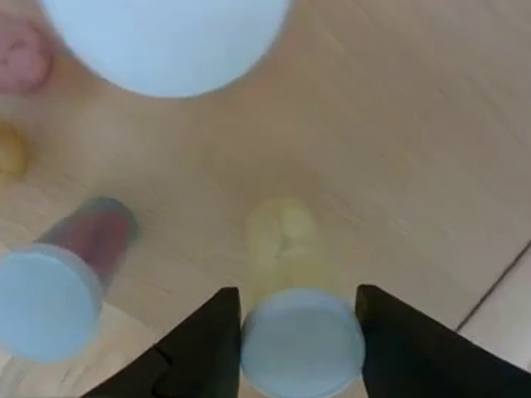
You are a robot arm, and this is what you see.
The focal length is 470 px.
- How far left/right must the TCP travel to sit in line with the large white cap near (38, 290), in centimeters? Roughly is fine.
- left 6 cm
